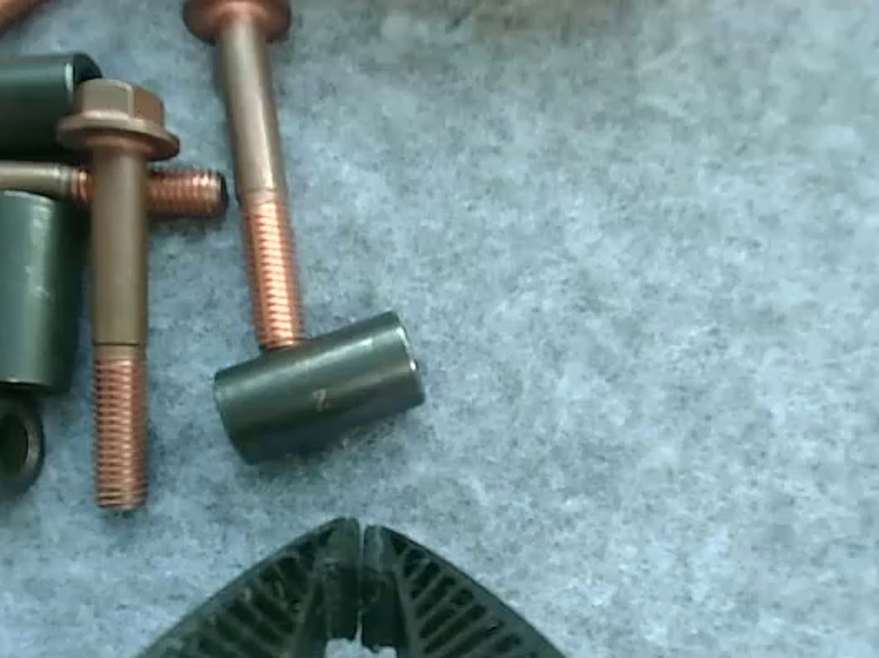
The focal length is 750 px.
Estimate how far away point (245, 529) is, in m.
0.140
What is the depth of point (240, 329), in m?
0.147
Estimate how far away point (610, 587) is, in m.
0.136
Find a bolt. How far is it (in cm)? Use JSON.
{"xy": [256, 166], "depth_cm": 14.2}
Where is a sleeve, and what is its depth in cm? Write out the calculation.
Position in the image: (321, 391)
Opposite edges: (223, 424), (415, 359)
Size in the image = √((415 − 223)² + (424 − 359)²) = 203 px
True size ≈ 3.5 cm
Depth = focal length × true size ÷ size in the image = 750 × 3.5 ÷ 203 = 12.9 cm
